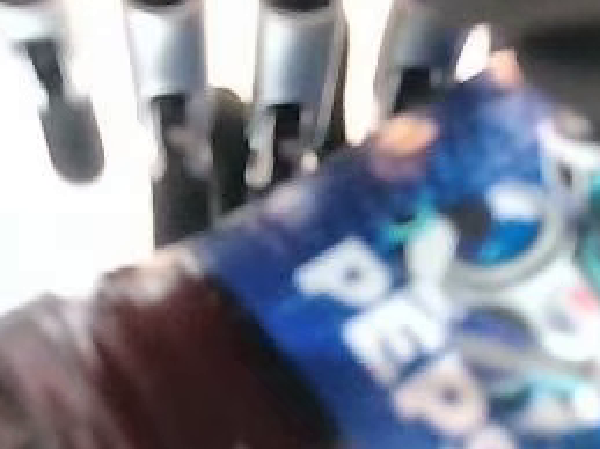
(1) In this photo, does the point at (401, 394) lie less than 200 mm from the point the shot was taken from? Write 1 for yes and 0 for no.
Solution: 1
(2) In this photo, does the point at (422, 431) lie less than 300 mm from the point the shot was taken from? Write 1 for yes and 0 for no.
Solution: 1
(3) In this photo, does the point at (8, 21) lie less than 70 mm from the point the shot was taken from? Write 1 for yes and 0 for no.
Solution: 0
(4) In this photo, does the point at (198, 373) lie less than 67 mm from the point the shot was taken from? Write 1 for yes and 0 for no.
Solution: 0
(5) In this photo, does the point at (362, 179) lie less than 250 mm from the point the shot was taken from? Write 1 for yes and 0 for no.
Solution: 1
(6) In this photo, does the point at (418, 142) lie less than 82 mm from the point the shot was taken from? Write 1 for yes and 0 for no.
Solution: 0
